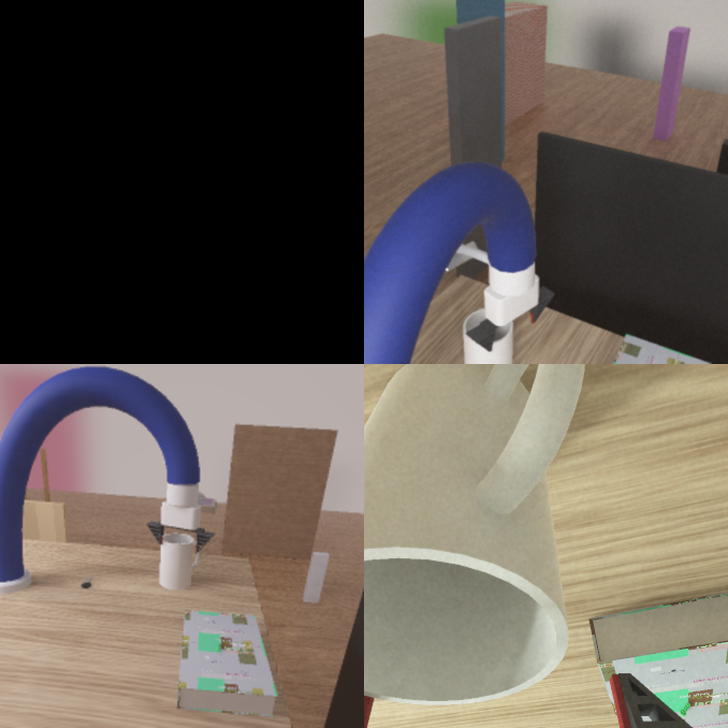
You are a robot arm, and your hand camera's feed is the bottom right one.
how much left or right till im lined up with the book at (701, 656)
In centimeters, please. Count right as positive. 13.3
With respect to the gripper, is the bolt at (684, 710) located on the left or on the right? right
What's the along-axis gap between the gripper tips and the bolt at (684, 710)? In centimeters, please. 6.6
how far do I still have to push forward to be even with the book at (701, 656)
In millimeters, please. 67
